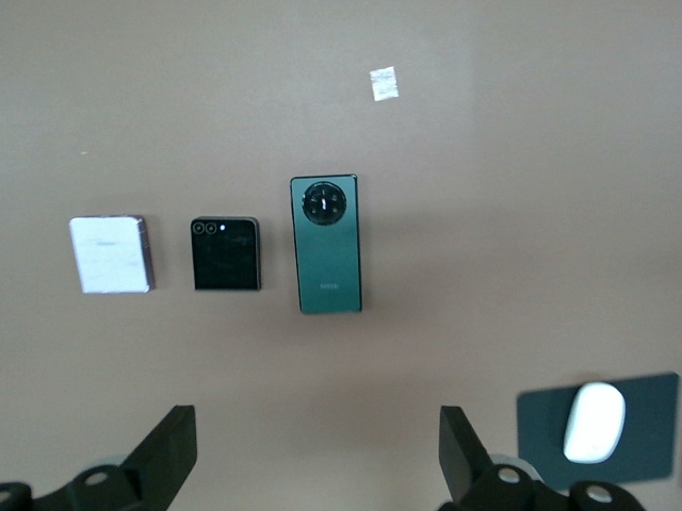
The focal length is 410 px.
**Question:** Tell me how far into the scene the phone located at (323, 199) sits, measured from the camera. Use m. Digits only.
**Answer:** 0.442

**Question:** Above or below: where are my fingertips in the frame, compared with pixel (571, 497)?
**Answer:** above

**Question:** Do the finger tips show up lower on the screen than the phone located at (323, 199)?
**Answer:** yes

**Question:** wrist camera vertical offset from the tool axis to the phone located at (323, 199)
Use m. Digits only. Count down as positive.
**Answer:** -0.102

